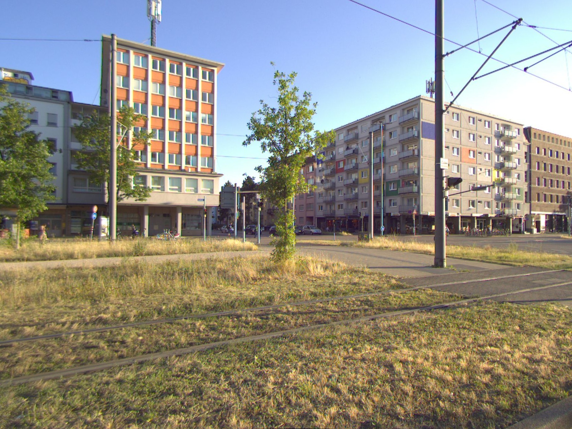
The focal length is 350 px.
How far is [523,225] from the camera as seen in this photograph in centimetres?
6935

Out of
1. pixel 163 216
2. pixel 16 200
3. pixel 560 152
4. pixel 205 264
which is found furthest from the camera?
pixel 560 152

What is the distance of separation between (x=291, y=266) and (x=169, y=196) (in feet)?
126

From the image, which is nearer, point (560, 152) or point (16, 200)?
point (16, 200)

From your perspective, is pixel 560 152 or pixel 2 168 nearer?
pixel 2 168

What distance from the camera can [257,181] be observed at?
10.0 meters

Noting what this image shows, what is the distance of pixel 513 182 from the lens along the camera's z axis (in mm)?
66577

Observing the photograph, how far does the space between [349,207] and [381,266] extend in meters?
57.5

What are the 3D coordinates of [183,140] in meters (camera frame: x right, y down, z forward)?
(-13.38, -9.28, 46.54)

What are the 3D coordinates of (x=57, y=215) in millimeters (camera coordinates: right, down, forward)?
(-28894, 90, 45773)

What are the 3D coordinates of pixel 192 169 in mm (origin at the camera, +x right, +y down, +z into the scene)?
(-12113, -5593, 46012)

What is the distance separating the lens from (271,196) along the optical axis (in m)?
10.3

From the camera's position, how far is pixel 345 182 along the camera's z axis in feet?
229

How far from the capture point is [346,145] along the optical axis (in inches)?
2712

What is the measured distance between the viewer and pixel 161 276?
9.53 meters

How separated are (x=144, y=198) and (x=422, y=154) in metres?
40.8

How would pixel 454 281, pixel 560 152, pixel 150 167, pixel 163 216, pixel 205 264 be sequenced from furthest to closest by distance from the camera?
pixel 560 152, pixel 163 216, pixel 150 167, pixel 205 264, pixel 454 281

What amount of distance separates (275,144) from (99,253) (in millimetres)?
9839

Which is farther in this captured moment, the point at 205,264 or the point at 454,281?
the point at 205,264

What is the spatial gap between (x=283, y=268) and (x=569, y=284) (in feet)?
23.4

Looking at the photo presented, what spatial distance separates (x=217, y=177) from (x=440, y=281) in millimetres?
41929

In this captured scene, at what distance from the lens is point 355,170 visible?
68.9 metres

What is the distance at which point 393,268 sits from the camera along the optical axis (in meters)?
10.7
